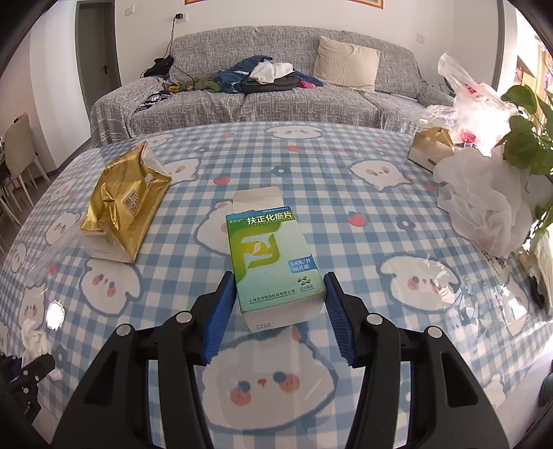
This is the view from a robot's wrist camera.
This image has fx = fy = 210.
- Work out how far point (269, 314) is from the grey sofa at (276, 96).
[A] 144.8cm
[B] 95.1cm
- B
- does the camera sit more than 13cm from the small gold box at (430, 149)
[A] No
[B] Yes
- B
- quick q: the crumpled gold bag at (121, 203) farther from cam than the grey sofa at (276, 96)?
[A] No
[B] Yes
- A
